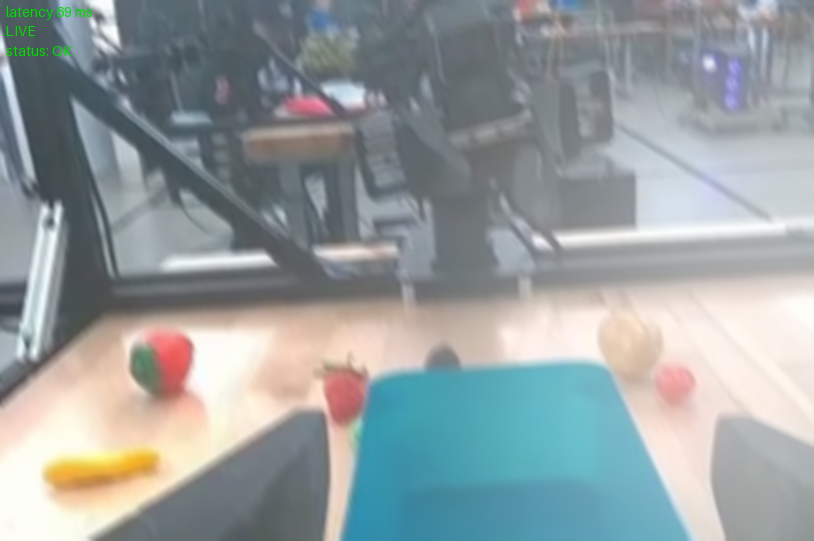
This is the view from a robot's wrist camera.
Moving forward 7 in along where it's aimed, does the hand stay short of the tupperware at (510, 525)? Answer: Yep
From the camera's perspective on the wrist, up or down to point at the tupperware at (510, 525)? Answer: Down
